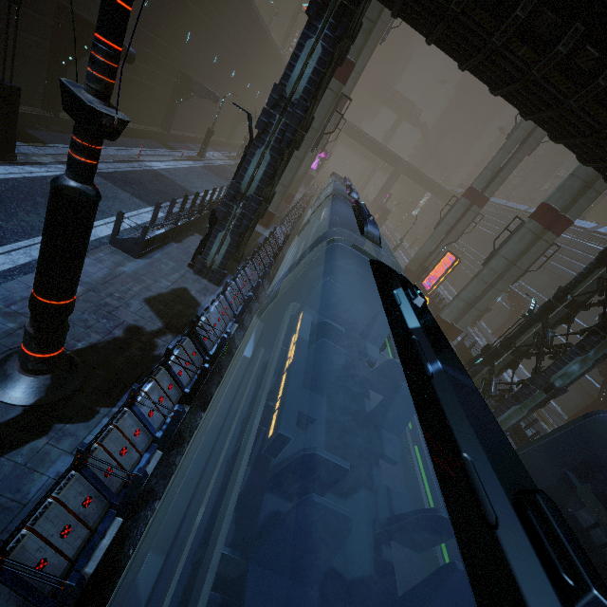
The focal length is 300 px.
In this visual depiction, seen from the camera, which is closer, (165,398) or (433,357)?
(433,357)

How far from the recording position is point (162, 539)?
10.3 feet

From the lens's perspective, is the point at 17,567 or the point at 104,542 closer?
the point at 17,567

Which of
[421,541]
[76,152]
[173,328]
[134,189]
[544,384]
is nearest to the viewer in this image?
[421,541]

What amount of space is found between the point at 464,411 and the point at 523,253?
21888mm

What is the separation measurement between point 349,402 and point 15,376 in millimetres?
5806

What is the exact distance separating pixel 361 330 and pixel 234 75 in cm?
4104

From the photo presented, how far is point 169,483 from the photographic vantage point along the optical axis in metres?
6.06

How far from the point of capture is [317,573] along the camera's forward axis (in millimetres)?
2150

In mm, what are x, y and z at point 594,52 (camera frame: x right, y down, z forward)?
(7041, -6077, 7352)

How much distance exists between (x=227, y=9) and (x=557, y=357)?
35.8 meters

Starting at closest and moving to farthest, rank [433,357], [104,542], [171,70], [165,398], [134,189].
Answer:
1. [433,357]
2. [104,542]
3. [165,398]
4. [134,189]
5. [171,70]

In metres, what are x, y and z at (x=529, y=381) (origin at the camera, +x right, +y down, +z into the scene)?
(9.05, 3.13, 12.14)

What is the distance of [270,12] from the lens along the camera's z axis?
58344 millimetres

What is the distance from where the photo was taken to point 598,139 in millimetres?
8695

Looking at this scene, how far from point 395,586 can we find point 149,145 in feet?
84.1

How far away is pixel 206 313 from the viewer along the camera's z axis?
28.5 feet

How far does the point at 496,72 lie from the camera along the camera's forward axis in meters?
8.86

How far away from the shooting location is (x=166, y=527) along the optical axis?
127 inches

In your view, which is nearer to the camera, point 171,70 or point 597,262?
point 597,262

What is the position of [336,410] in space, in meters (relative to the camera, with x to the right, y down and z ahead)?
(0.50, 1.63, 4.64)

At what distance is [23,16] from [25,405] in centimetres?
1783

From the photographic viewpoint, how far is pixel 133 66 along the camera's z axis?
20312 millimetres
